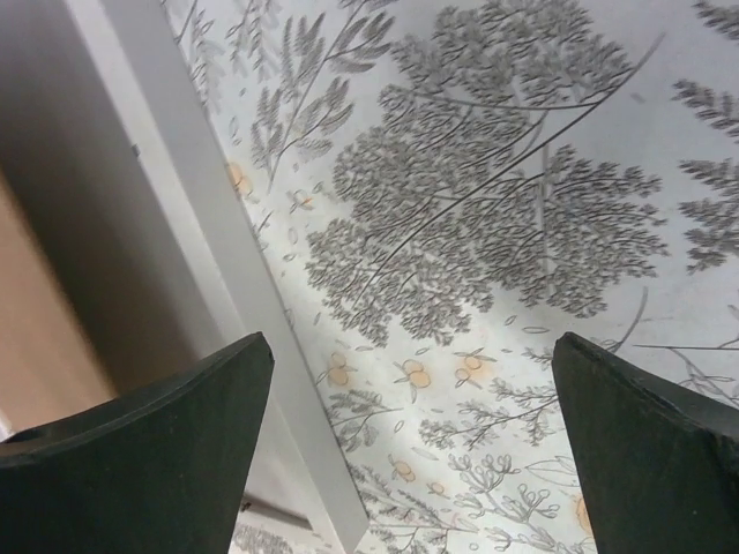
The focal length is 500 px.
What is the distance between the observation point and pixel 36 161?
275 mm

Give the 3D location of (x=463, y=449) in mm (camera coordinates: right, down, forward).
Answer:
(44, 80, 226)

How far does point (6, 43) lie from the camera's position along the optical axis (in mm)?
244

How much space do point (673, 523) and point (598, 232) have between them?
0.093m

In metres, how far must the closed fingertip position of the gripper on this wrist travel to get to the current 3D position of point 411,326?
0.060

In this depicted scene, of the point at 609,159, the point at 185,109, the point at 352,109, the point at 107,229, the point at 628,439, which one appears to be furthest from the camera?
the point at 107,229

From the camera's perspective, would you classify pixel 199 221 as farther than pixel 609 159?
Yes

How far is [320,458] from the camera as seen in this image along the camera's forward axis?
26.8 cm

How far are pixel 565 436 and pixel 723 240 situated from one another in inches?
3.86

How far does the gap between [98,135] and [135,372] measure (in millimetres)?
158

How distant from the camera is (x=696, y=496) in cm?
6.9

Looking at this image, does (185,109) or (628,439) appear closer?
(628,439)

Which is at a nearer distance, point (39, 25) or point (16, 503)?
point (16, 503)

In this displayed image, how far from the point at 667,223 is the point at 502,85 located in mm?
63

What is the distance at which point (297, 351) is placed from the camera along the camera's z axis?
254mm

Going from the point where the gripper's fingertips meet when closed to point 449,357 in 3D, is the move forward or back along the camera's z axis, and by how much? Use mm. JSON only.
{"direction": "forward", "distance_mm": 56}

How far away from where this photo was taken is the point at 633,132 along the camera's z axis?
13.1cm

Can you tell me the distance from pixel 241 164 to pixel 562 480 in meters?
0.191

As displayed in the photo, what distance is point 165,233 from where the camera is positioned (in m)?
0.248

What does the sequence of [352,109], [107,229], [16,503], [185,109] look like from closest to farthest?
[16,503] < [352,109] < [185,109] < [107,229]

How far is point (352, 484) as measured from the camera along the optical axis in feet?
0.940

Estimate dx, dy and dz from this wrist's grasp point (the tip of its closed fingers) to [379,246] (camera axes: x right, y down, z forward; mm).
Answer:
(-8, -32, 49)

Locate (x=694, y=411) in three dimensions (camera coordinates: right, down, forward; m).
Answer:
(0.056, 0.023, 0.080)

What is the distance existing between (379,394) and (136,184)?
0.151 m

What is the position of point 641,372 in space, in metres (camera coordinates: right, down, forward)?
(0.059, 0.021, 0.103)

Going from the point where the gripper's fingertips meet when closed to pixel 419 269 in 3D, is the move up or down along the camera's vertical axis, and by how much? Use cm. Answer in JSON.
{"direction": "up", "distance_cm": 2.3}

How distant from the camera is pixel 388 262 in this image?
0.199 metres
